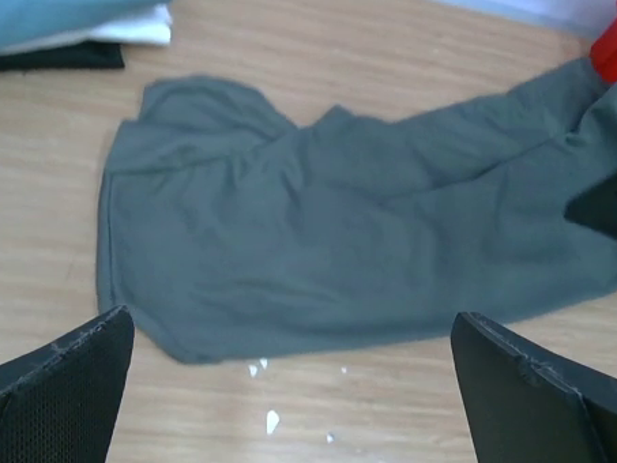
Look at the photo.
**At what distance from the camera does the spot at (x=270, y=436) appear?**
In camera coordinates, the spot at (x=270, y=436) has a depth of 393 millimetres.

**Could you tell me how far apart the spot at (x=206, y=298) and the spot at (x=270, y=436) really are?**
The direct distance between the spot at (x=206, y=298) and the spot at (x=270, y=436) works out to 117 millimetres.

**Estimate how far from the lens the spot at (x=425, y=390) is.**
From the viewpoint of this photo, the spot at (x=425, y=390) is 437 millimetres away.

**What's the distance from my viewpoint to the spot at (x=471, y=157)?**
Judging by eye, the spot at (x=471, y=157) is 546 millimetres from the camera.

**From this vantage point, how far off is the spot at (x=311, y=335)?**
From the viewpoint of this photo, the spot at (x=311, y=335) is 431 millimetres away.

**Any idea how far the spot at (x=425, y=390) is from the spot at (x=301, y=283)?**
The spot at (x=425, y=390) and the spot at (x=301, y=283) sit about 135 millimetres from each other.

